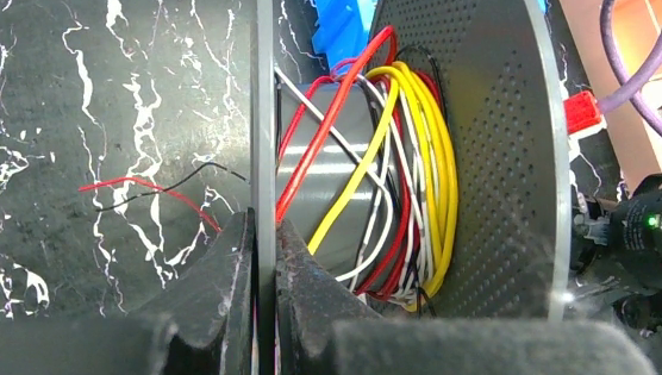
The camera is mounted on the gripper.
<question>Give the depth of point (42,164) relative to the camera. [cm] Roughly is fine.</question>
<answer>38 cm</answer>
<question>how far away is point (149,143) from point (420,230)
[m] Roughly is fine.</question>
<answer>0.31 m</answer>
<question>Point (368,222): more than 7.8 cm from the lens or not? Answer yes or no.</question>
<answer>yes</answer>
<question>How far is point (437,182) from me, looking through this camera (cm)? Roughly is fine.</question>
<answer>17 cm</answer>
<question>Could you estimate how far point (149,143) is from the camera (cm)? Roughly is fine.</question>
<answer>41 cm</answer>
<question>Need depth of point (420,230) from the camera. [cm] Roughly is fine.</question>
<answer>16 cm</answer>
